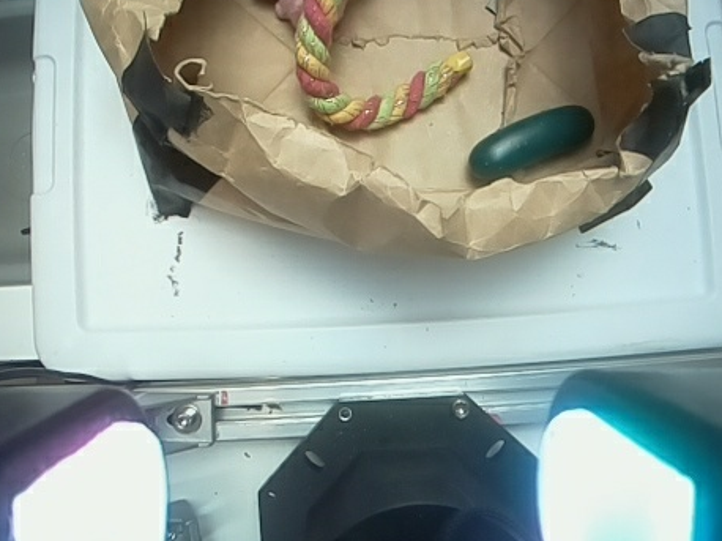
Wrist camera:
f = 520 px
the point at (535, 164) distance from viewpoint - 27.2 cm.
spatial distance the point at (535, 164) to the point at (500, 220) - 9.6 cm.
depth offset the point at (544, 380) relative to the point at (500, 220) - 10.7 cm.
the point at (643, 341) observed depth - 30.1 cm.
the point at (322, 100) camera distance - 26.5 cm.
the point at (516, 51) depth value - 28.7 cm.
